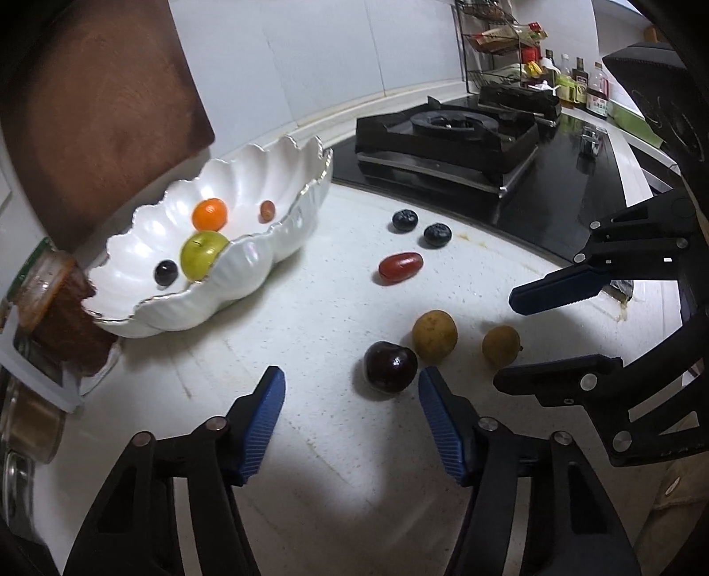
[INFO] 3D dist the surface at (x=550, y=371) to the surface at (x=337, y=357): 117 mm
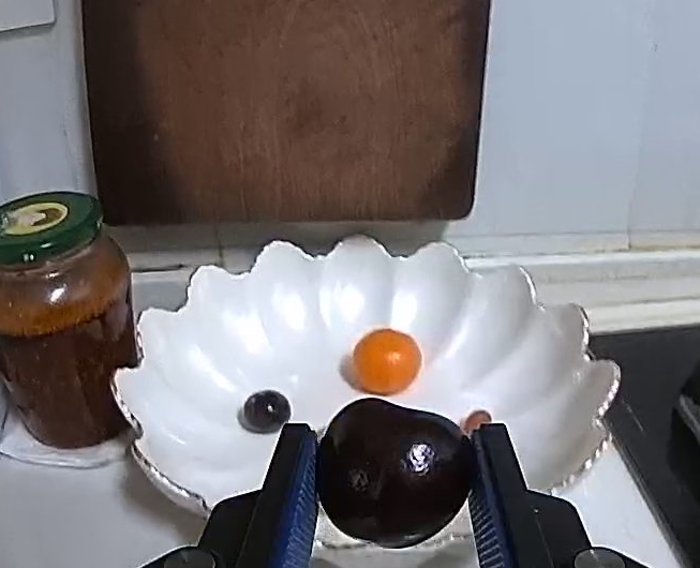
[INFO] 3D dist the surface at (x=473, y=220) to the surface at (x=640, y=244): 158 mm
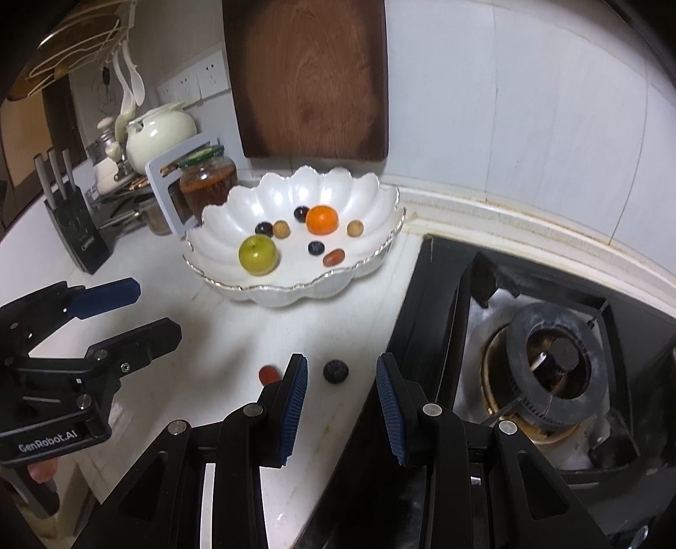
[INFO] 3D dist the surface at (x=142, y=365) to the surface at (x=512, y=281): 270 mm
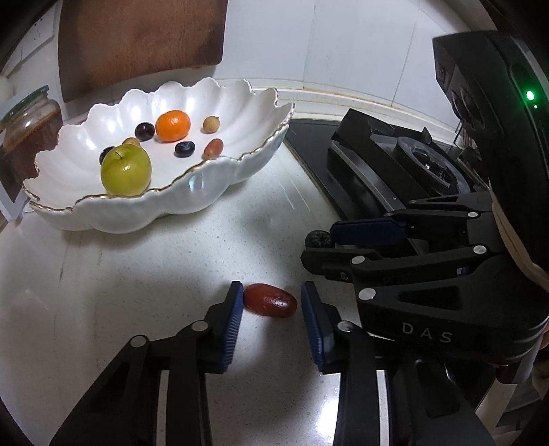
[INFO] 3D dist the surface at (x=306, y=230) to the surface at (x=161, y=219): 120 mm
